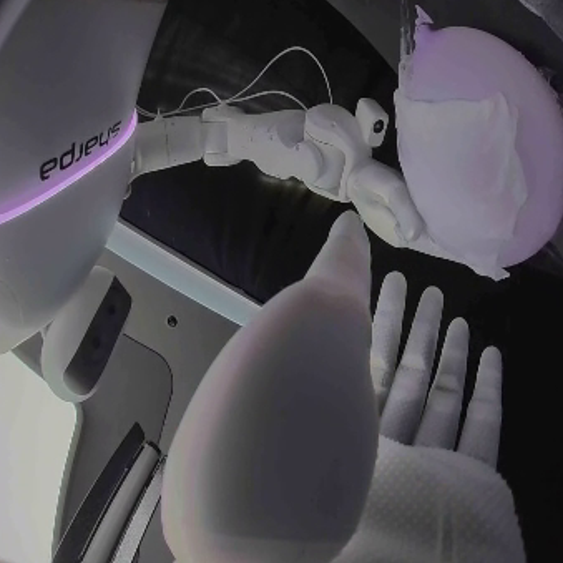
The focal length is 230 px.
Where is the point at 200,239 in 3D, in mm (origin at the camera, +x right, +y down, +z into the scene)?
(-585, -243, 1586)

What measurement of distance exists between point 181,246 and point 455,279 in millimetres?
1676

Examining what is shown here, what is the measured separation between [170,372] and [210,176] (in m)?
1.01

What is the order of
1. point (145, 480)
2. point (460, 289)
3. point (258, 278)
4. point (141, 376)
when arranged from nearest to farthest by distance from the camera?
point (145, 480) → point (460, 289) → point (141, 376) → point (258, 278)

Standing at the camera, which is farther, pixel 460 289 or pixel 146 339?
pixel 146 339

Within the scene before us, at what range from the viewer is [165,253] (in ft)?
5.15

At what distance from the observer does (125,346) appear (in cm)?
125.0

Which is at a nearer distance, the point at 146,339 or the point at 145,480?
the point at 145,480

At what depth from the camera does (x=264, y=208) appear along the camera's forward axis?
1.45 m

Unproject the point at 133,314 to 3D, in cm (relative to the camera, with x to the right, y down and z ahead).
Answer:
(-98.1, 14.4, 133.7)

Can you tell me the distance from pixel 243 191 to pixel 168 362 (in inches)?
38.41

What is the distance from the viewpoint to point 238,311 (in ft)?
5.41

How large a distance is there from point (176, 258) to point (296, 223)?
2.897 feet

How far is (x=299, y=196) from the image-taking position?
54.39 inches

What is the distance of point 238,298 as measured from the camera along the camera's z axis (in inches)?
66.33

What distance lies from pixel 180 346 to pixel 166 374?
169 mm

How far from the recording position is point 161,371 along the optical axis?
1.29 m

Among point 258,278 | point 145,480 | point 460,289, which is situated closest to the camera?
point 145,480

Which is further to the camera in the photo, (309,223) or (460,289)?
(309,223)

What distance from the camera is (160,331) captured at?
1.37 metres

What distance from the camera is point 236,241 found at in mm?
1577

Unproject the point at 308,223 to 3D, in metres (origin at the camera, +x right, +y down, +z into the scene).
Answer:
(0.167, -0.306, 1.459)

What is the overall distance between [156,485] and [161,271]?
1.33 meters
